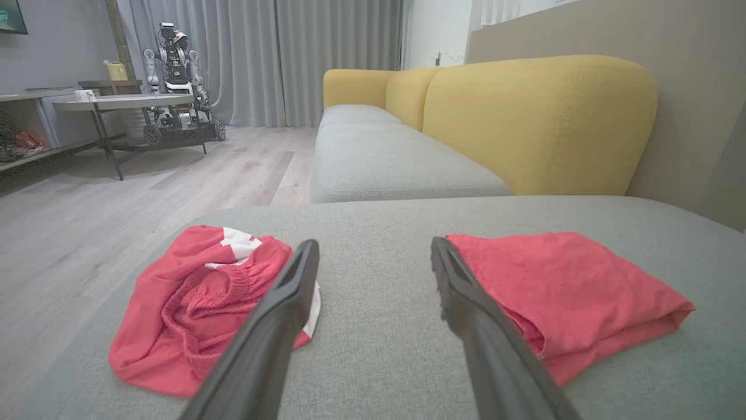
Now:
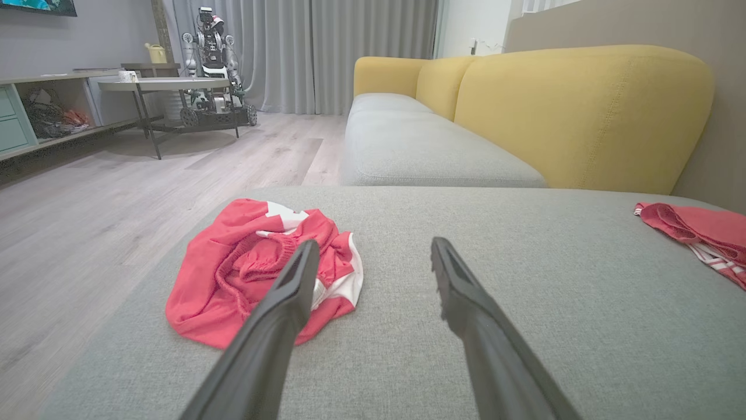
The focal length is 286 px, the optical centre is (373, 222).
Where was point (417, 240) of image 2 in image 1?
[378, 259]
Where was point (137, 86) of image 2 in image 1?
[95, 105]
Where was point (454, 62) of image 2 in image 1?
[420, 73]
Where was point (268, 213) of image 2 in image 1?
[223, 241]
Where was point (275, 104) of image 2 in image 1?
[244, 117]
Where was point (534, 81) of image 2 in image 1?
[493, 91]
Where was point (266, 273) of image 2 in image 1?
[215, 309]
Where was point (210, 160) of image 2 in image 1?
[176, 179]
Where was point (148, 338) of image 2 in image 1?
[90, 387]
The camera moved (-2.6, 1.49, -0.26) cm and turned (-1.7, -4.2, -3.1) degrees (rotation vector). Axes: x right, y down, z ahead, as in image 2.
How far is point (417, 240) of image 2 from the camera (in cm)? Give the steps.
Match in image 1: (378, 259)
Lens distortion: small
Without the rotation = (378, 259) rotated by (1.7, 4.2, 3.1) degrees = (397, 251)
Parallax in x = 397 - 417 = -20 px
Pixels from centre = 397 - 373 = 24 px
Depth = (focal length × move right - pixels from centre × move ahead) / parallax = (286 × (-2.6) - 24 × (-0.26)) / (-20) = (-743.6 - (-6.24)) / (-20) = -737.36 / (-20) = 36.9 cm
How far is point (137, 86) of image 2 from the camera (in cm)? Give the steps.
Match in image 1: (95, 105)
Lens distortion: too large to triangulate
Depth ≈ 163.8 cm
